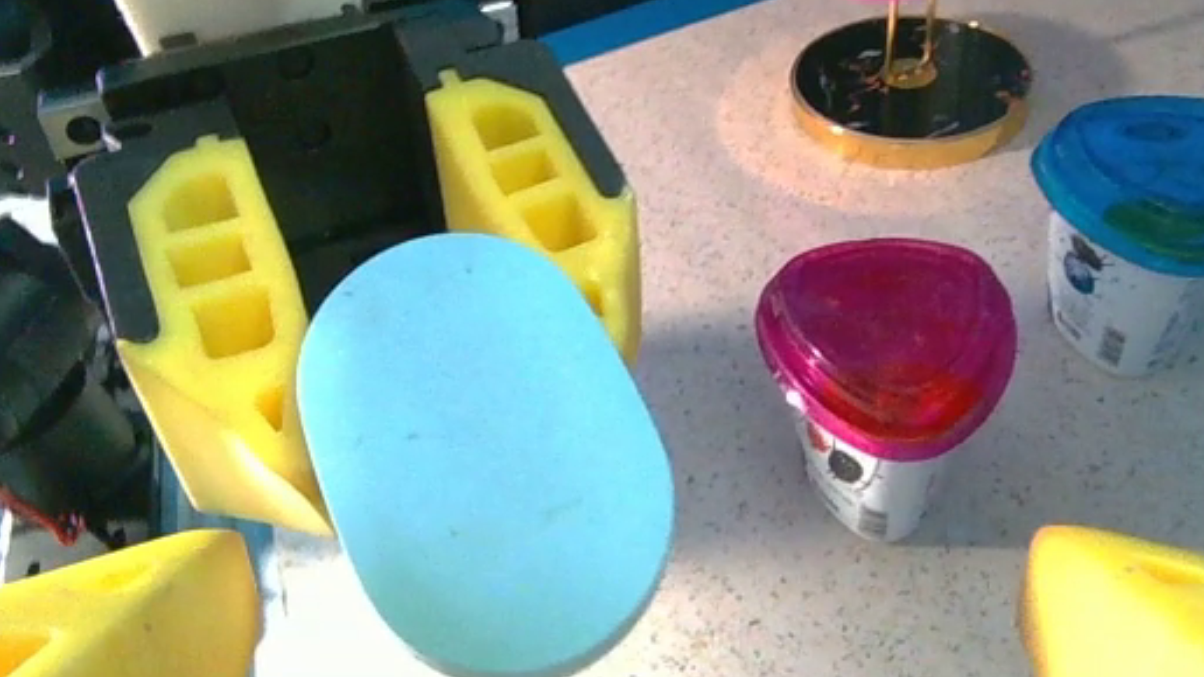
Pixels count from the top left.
**Which way would you flick the blue-lidded cup at [1153, 218], left or right from the camera's view, to shrink its gap to the pink-lidded cup at [880, 370]?**
left

**If the blue-lidded cup at [1153, 218] were nudged slightly to the right in the image, would the gap between it and the pink-lidded cup at [880, 370] in the photo shrink?**
no

